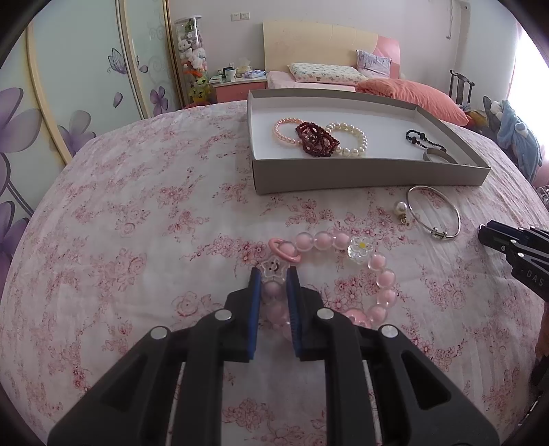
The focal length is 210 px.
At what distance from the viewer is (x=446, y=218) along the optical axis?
6.25 inches

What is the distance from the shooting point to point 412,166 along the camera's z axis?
0.163 m

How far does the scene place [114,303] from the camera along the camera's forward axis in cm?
11.4

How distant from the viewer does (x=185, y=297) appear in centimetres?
12.2

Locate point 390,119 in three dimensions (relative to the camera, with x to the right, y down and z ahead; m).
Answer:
(0.206, -0.184, 0.296)

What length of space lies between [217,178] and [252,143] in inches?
1.86

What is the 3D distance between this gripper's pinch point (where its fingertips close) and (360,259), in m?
0.060

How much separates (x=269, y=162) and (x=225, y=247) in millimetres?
69

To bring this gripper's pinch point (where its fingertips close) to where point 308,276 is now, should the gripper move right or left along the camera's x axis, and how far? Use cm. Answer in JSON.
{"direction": "right", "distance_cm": 2.3}

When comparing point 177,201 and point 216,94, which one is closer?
point 177,201

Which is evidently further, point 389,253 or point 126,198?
point 126,198

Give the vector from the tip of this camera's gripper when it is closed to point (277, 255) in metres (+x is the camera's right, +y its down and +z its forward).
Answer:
(0.002, -0.014, 0.008)

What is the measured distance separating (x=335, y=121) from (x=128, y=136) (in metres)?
0.348

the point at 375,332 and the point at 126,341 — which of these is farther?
the point at 126,341

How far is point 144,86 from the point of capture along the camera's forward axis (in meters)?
1.050

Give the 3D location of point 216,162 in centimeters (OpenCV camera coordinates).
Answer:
(-6.0, -6.5, 21.1)

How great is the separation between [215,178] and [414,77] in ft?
9.719

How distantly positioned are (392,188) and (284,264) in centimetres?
13.5

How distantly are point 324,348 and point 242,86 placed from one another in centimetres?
195.8

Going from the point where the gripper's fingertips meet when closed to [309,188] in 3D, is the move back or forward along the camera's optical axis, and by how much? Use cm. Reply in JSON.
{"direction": "forward", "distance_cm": 4.7}

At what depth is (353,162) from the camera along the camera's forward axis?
0.513ft

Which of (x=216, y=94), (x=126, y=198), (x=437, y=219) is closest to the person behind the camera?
(x=437, y=219)

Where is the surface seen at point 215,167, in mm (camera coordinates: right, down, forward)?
(-60, -58, 207)

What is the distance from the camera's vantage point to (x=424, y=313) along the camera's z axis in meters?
0.107

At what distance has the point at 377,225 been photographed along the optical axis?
156mm

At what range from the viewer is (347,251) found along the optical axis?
0.139 m

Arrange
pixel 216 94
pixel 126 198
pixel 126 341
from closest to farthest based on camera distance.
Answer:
1. pixel 126 341
2. pixel 126 198
3. pixel 216 94
